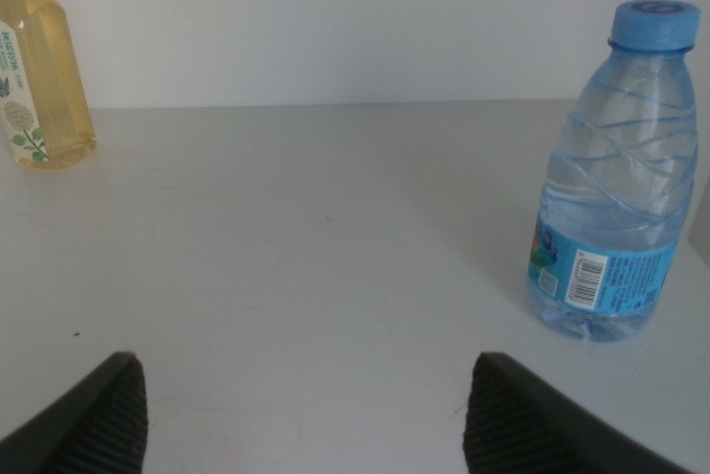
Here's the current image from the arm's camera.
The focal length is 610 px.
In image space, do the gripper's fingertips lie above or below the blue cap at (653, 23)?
Below
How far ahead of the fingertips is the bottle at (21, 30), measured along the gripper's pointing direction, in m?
0.389 m
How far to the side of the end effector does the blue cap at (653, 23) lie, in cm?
Right by 14.5 cm
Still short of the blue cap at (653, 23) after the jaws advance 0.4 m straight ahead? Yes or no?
No
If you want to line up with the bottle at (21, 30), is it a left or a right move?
Left
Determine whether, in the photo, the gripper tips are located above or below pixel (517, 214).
Below
